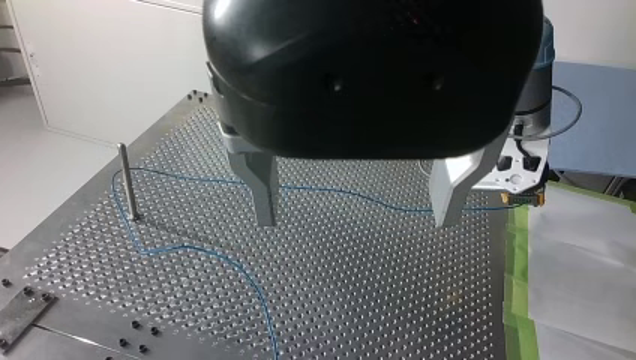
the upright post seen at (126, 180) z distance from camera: 75.6 cm
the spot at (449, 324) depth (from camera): 72.1 cm
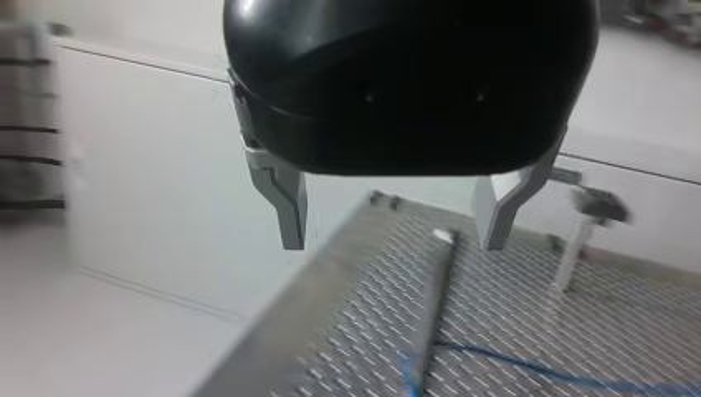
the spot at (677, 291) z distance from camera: 57.7 cm
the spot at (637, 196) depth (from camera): 103.5 cm
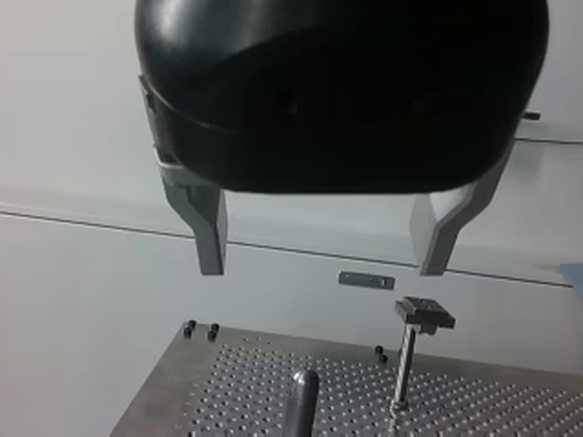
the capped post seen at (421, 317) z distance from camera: 49.4 cm
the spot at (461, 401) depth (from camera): 58.6 cm
